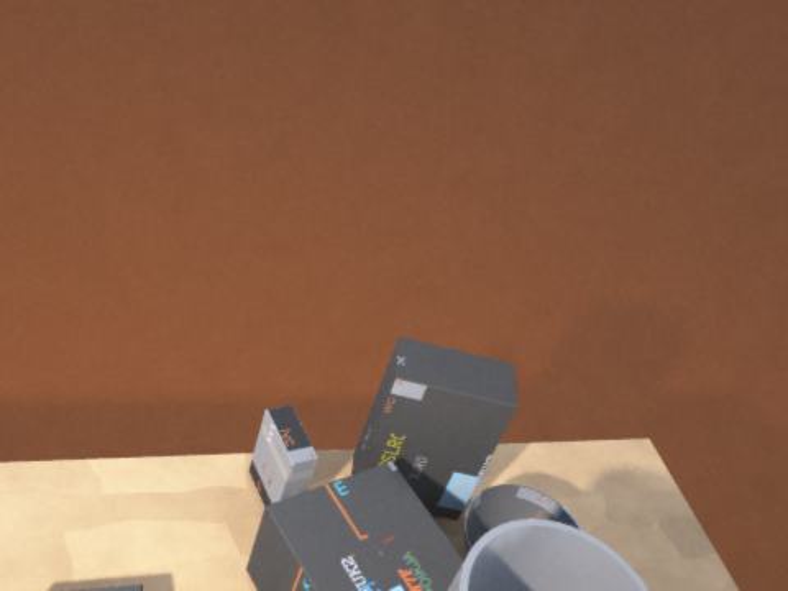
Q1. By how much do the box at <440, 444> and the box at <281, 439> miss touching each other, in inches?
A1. 1.6

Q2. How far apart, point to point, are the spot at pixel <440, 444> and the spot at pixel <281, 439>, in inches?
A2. 4.1

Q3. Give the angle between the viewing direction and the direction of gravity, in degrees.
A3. 53

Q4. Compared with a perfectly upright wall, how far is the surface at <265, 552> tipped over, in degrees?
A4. 0

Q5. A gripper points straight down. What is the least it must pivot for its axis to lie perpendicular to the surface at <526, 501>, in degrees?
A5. 69

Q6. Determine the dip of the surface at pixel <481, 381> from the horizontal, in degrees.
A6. 0

